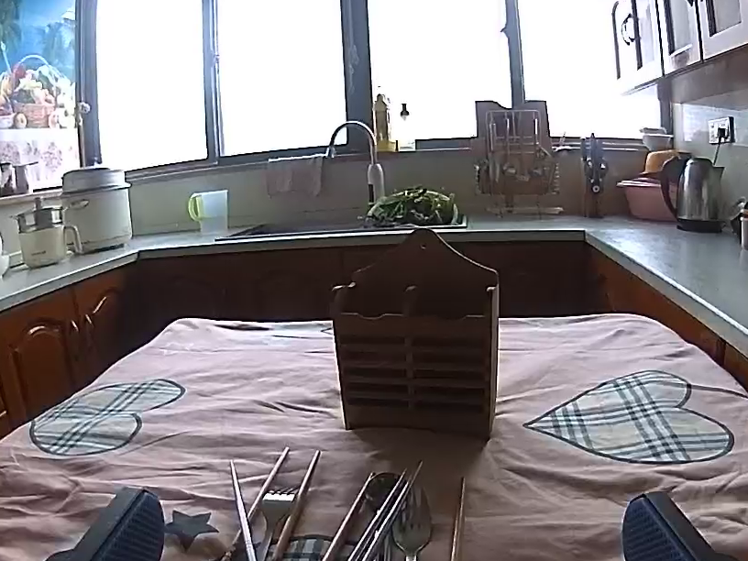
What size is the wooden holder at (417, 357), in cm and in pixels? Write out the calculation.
True size: about 19.1 cm
Opposite edges: (408, 428), (421, 229)
Size in the image = sqrt((421 - 408)^2 + (428 - 229)^2) = 199 px
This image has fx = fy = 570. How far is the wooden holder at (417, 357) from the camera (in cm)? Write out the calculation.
Distance = focal length * true size / size in the image = 570 * 19.1 / 199 = 54.7 cm
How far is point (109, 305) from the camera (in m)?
1.601
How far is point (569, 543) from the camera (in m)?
0.338
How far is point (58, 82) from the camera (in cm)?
211.3
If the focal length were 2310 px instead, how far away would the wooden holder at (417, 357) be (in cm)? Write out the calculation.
Distance = focal length * true size / size in the image = 2310 * 19.1 / 199 = 221.7 cm
